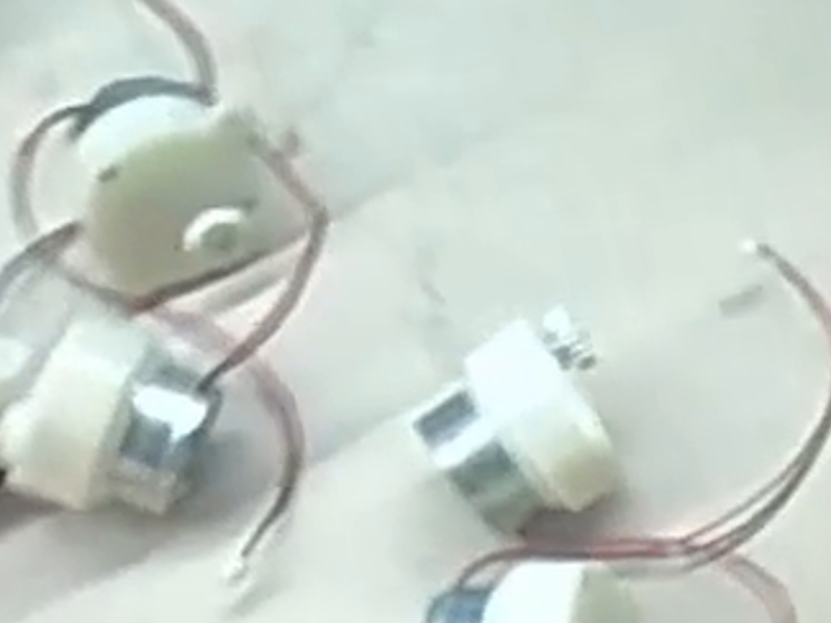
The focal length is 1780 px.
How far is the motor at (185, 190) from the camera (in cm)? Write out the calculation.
Edge pixels: (78, 208), (299, 208)
Physical span ~ 3.9 cm
Span in pixels = 299 - 78 = 221 px
Distance = focal length * physical span / span in pixels = 1780 * 3.9 / 221 = 31.4 cm
